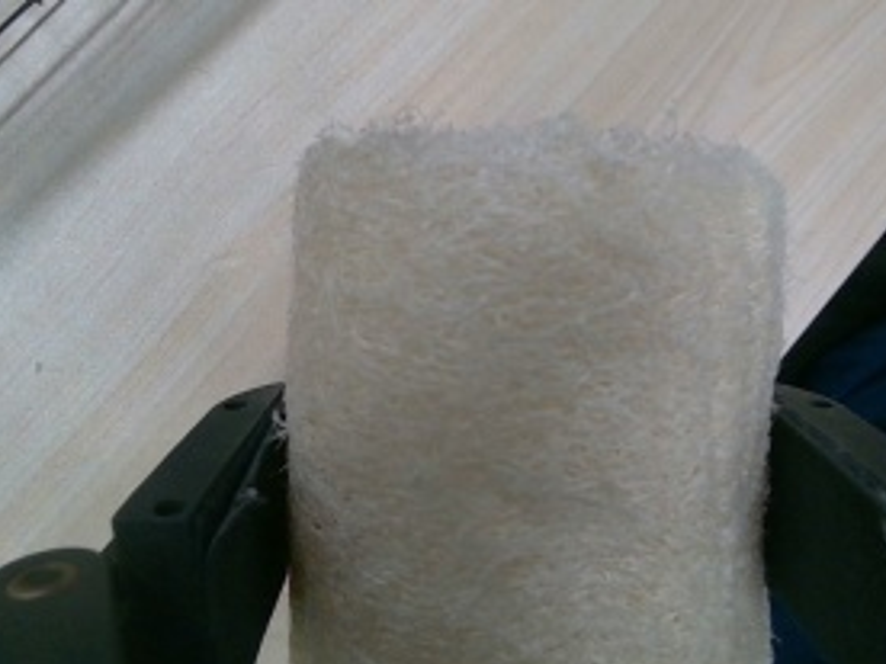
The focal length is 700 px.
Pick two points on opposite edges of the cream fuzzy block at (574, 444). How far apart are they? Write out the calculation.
Actual size ≈ 5.6 cm
Opposite edges: (290, 444), (765, 444)
Size in pixels = 765 - 290 = 475 px
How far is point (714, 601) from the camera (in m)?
0.077
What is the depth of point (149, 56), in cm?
15.6
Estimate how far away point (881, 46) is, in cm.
22.0
